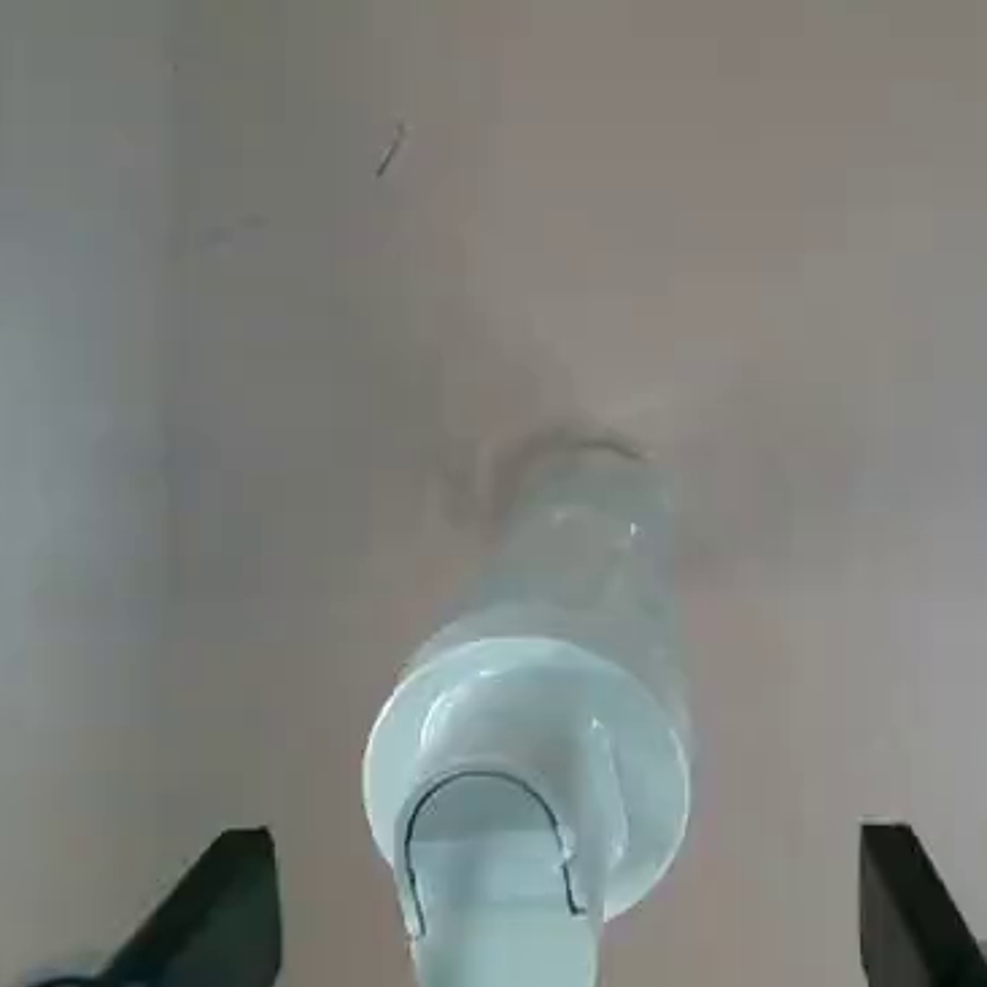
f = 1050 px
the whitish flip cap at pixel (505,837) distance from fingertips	1.1 centimetres
